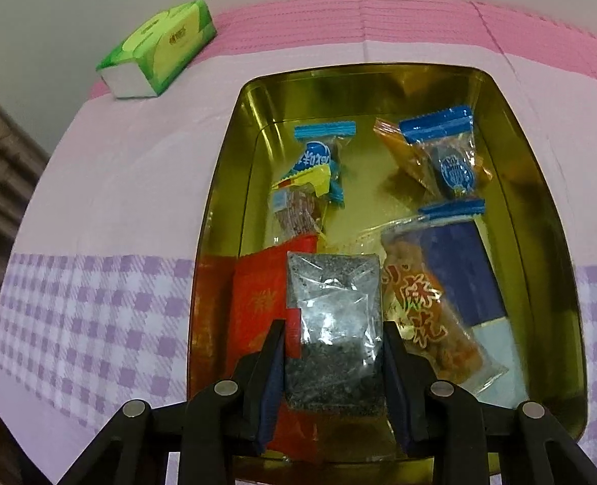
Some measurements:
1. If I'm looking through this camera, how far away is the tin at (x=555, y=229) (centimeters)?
About 11.5cm from the camera.
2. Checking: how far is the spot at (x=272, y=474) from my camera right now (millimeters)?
I'd say 108mm.
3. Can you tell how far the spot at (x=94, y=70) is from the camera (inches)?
18.6in or so.
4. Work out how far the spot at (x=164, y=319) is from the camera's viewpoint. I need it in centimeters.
Depth: 18.9cm.
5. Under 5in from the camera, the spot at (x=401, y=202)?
No.
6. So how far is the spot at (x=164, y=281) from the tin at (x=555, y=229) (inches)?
Roughly 9.3in in a straight line.
